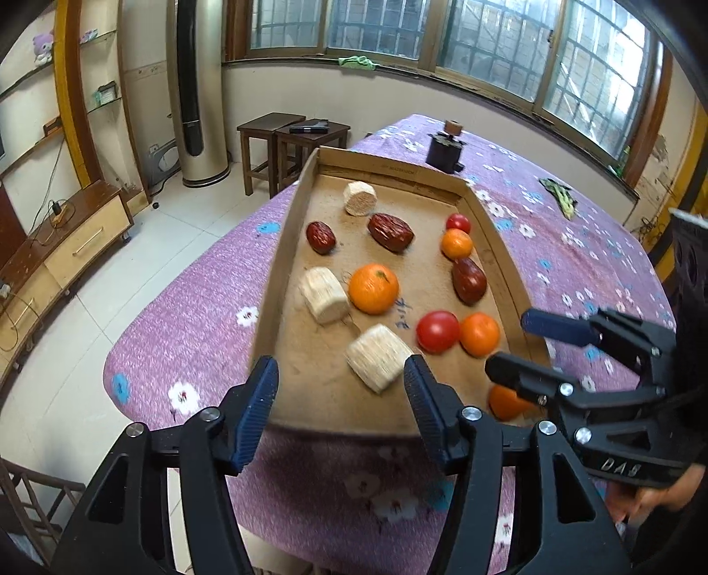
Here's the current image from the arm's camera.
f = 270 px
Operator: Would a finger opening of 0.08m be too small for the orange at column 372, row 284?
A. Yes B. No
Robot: B
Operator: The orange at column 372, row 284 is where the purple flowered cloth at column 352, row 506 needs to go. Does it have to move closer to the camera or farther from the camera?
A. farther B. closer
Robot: A
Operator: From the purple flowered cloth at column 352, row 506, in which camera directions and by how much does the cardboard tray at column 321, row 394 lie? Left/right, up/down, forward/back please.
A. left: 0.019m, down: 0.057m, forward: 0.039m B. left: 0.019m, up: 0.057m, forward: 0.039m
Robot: B
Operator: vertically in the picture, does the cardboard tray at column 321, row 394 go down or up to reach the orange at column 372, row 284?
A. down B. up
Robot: B
